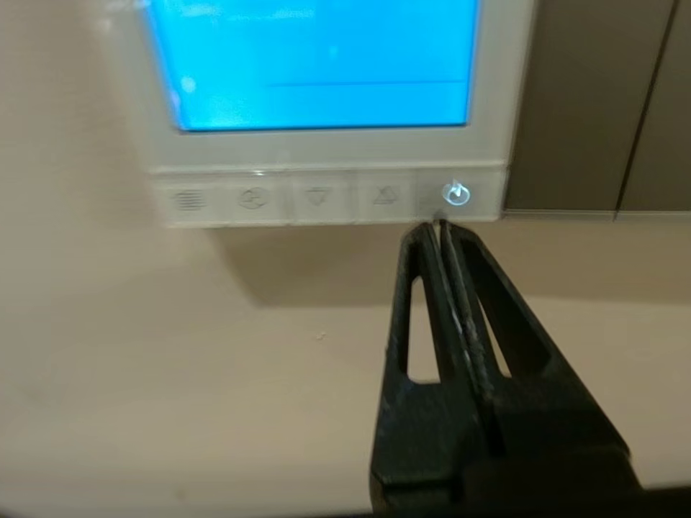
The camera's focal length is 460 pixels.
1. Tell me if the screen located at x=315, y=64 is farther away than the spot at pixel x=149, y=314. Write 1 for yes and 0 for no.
0
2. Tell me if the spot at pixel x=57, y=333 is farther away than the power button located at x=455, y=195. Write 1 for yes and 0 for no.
1
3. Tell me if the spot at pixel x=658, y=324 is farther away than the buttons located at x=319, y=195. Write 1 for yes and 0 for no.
1
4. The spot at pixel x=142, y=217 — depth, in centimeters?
Estimated at 13.7 centimeters.
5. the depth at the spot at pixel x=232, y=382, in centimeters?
Somewhere near 18.1 centimeters.
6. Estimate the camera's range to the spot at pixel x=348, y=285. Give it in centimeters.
Depth: 14.9 centimeters.
